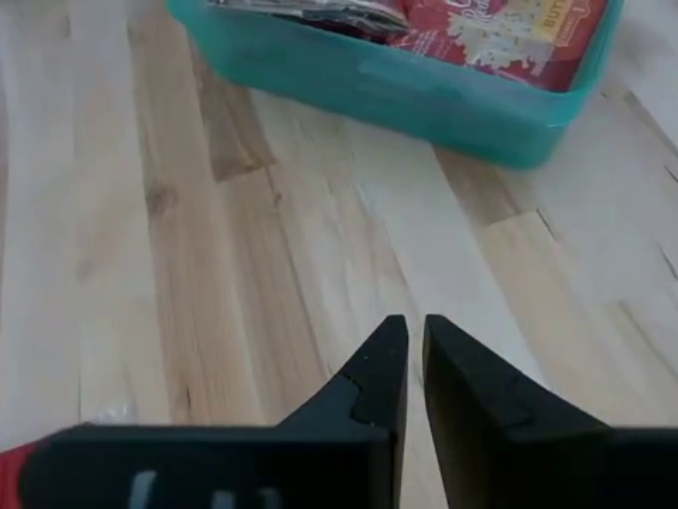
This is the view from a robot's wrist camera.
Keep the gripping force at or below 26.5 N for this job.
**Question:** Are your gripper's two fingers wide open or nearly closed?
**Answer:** nearly closed

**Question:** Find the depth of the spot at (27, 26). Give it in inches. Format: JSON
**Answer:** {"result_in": 15.5}

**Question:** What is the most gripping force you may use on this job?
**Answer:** 26.5 N

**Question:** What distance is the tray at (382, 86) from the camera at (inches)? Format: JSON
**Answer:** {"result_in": 10.1}

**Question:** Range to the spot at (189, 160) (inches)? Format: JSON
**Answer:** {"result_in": 11.9}

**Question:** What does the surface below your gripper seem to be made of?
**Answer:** wood

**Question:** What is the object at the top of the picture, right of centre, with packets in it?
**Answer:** a teal plastic bin

